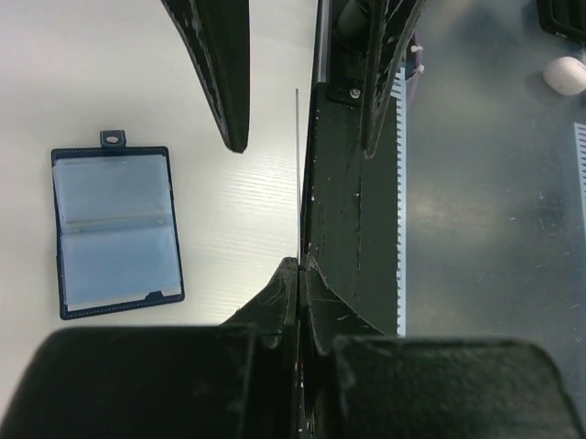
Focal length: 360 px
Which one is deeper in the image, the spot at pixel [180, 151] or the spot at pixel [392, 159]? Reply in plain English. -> I think the spot at pixel [392, 159].
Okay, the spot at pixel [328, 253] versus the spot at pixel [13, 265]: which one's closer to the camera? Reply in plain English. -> The spot at pixel [13, 265], it seems.
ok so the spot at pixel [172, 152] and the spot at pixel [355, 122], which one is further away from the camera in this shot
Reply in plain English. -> I think the spot at pixel [355, 122].
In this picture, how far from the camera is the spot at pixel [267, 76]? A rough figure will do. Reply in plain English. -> That's 43cm.
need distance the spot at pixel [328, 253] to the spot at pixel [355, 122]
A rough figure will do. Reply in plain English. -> Approximately 17cm.
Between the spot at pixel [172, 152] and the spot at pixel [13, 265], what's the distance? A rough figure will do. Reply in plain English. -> About 17cm apart.
